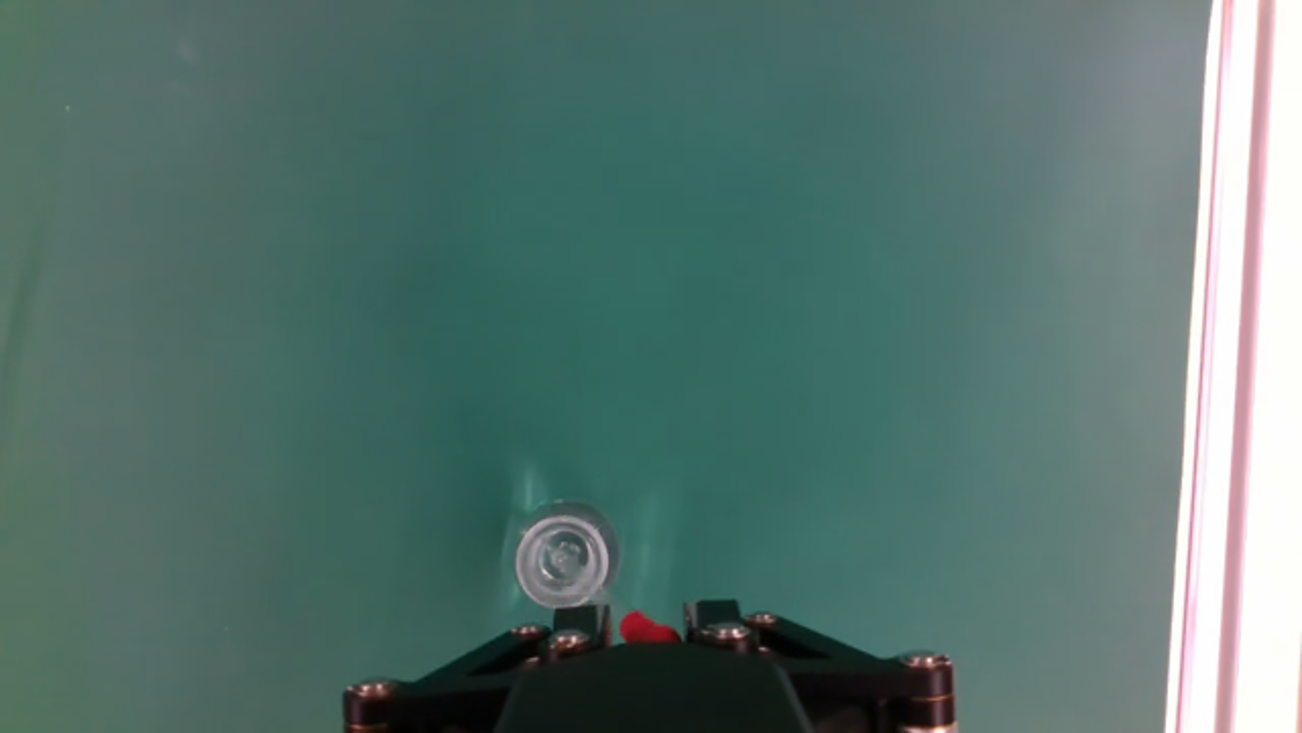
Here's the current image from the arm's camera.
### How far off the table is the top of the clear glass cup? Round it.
8 cm

